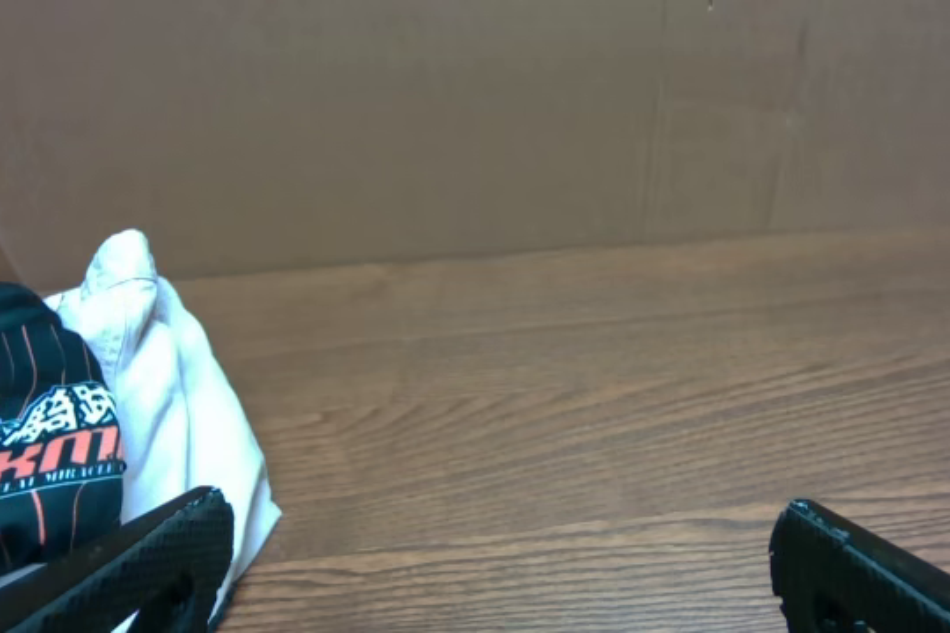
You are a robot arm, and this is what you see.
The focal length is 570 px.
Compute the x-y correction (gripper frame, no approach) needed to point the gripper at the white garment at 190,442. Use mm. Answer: Move 170 millimeters to the left and 123 millimeters down.
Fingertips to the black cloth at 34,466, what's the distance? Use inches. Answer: Roughly 8.7 inches.
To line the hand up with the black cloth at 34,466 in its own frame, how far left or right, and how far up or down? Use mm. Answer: Aligning the claw with the black cloth at 34,466 in the gripper frame takes 183 millimeters to the left and 76 millimeters down.
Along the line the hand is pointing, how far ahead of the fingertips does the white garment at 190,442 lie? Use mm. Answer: 174 millimeters along the approach axis.
